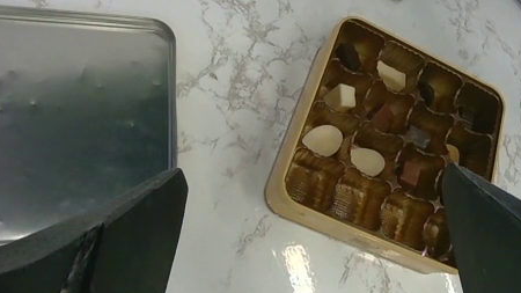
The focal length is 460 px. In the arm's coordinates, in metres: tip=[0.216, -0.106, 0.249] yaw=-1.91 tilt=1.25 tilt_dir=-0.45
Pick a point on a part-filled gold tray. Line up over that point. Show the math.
Part-filled gold tray: pixel (386, 114)
Going straight down, the gripper lands at: (220, 244)
Offset right in the picture ≈ 0.138 m
Offset up in the picture ≈ 0.117 m
Picture right, in the arm's axes = (cos(yaw), sin(yaw)) = (cos(-1.91), sin(-1.91)) = (-0.333, -0.943)
Picture up, in the arm's axes = (-sin(yaw), cos(yaw)) = (0.943, -0.333)
Move = offset right * picture right + offset up * picture up = 0.138 * (-0.333, -0.943) + 0.117 * (0.943, -0.333) = (0.064, -0.169) m
Target = tip + move = (0.216, -0.106) + (0.064, -0.169) = (0.280, -0.275) m
Distance to move = sqrt(0.064^2 + (-0.169)^2) = 0.181 m
Already lined up (within 0.02 m)? 0.181 >= 0.02, so no
